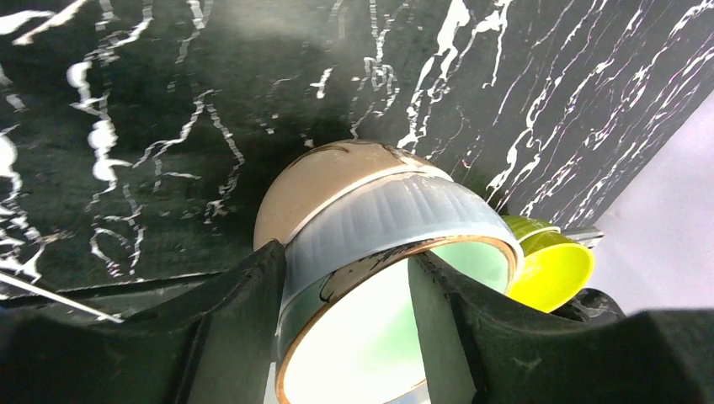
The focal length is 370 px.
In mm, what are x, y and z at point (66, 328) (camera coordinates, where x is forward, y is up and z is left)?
(40, -14, 32)

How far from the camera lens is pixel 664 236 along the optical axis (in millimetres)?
595

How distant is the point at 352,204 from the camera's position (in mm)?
141

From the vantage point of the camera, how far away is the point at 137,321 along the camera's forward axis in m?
0.070

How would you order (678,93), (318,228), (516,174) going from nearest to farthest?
(318,228), (516,174), (678,93)

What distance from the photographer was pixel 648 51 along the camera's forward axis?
33.8 cm

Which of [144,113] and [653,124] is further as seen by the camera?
[653,124]

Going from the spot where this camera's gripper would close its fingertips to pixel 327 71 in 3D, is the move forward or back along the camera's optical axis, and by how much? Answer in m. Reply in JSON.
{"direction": "forward", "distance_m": 0.034}

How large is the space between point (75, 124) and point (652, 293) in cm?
80.6

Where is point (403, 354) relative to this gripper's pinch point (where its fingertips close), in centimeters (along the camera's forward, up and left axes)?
(5.0, -6.4, -3.2)

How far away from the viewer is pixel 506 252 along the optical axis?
0.506 ft

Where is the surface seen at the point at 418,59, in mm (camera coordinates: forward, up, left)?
(208, 84, -39)

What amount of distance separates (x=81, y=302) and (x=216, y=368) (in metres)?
0.168

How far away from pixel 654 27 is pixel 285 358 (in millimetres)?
403

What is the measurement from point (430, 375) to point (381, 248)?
42 millimetres

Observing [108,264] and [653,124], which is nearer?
[108,264]

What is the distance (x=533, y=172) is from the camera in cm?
37.1

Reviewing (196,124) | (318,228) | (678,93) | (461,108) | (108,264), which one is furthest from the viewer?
(678,93)

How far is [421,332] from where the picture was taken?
0.398 ft

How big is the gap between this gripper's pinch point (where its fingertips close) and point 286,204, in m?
0.033

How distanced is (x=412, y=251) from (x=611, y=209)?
2.262 feet

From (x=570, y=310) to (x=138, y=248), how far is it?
0.440 m

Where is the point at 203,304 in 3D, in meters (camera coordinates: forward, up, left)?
(0.083, -0.023, 0.034)

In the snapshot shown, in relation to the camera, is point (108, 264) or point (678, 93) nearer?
point (108, 264)

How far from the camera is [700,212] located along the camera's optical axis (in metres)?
0.560

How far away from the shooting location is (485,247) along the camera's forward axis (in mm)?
155

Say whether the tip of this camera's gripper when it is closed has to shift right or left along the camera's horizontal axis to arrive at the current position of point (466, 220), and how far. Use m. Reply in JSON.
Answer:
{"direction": "right", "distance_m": 0.045}
